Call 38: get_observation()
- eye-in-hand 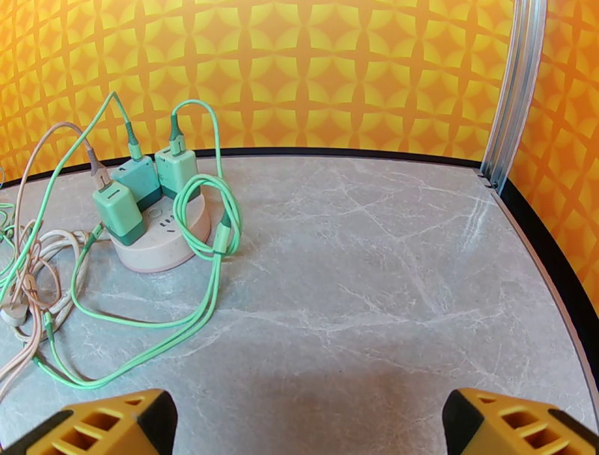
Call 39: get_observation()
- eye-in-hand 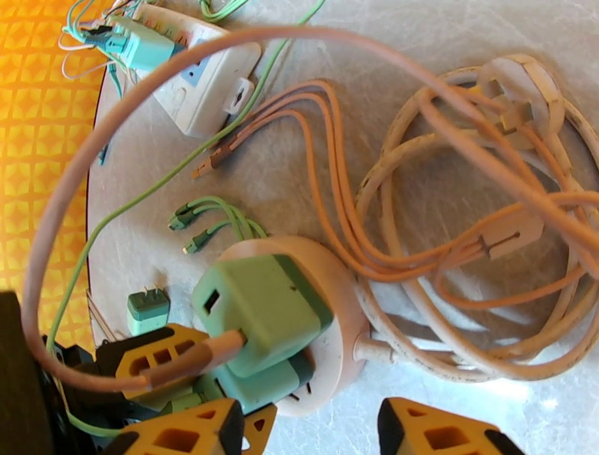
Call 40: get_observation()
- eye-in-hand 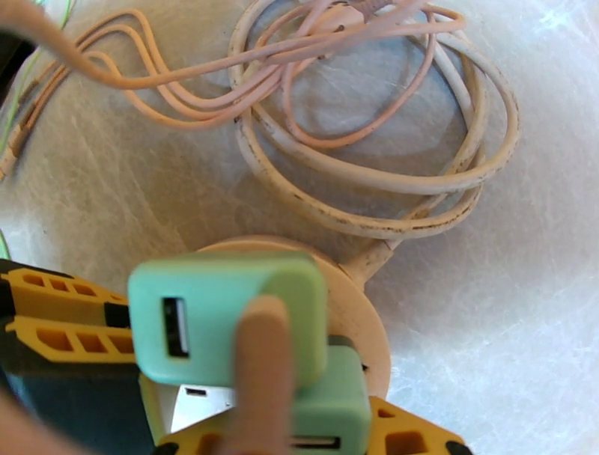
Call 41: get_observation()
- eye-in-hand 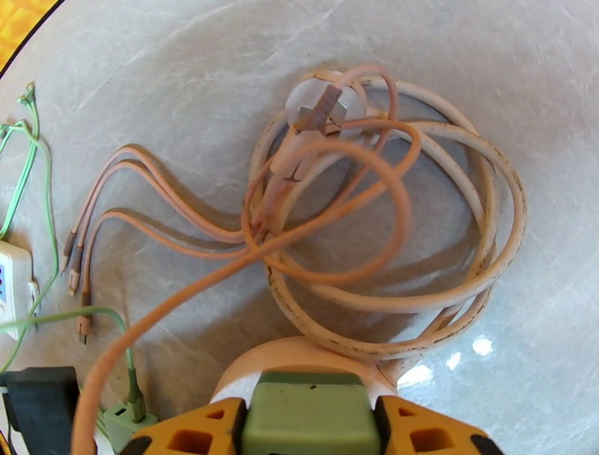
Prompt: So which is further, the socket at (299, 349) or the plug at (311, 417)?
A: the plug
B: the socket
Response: B

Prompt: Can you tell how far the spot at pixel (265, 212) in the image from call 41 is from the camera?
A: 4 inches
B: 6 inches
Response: B

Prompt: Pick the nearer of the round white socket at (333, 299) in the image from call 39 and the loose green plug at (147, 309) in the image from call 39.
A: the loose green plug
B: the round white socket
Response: B

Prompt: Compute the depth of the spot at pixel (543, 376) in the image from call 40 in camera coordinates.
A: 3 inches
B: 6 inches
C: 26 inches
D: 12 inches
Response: B

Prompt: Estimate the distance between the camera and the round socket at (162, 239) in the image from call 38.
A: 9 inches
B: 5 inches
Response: A

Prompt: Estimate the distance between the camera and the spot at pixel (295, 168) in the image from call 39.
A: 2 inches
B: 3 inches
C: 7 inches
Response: C

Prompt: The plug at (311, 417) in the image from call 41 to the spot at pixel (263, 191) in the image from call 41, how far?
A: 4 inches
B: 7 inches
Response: A

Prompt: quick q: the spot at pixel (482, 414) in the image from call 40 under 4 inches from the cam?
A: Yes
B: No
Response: B

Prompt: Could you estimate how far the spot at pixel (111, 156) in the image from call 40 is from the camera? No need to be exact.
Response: 5 inches

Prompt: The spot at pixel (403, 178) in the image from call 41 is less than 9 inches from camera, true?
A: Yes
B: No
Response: A

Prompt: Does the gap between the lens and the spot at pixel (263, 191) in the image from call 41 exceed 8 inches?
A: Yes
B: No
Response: B

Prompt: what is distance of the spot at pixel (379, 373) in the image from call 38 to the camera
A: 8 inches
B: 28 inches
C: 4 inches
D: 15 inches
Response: A

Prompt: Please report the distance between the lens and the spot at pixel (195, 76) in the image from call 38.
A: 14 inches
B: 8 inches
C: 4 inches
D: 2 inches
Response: A

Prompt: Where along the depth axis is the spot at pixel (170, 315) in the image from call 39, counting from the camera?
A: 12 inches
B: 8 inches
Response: A

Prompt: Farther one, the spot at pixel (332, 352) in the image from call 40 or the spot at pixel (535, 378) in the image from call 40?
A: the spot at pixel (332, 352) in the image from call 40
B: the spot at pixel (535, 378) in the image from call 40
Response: B

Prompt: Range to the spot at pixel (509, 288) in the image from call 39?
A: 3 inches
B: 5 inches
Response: B

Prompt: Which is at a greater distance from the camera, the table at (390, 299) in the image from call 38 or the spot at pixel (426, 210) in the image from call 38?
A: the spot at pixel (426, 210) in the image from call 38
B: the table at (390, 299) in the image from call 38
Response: A

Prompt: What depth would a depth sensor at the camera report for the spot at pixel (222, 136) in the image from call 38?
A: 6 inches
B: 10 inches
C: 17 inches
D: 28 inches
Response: C

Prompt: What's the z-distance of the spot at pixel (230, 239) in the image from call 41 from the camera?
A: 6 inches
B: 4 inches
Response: A

